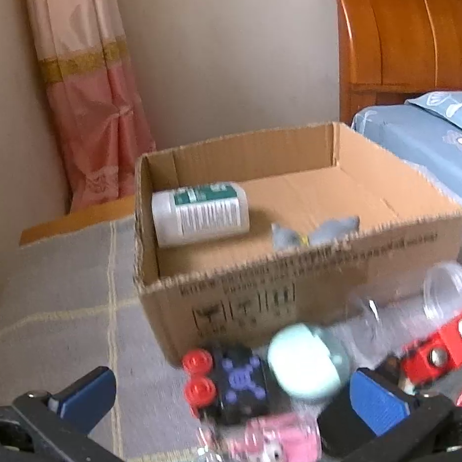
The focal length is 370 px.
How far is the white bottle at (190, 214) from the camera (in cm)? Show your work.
Physical span ≈ 8.2 cm
Endpoints: (154, 221), (248, 205)
Apparent span = √((248 − 154)² + (221 − 205)²) = 95 px
Distance = focal length × physical span ÷ apparent span = 370 × 8.2 ÷ 95 = 31.9 cm
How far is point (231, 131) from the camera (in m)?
1.229
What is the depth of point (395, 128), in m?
0.905
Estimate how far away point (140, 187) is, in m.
0.329
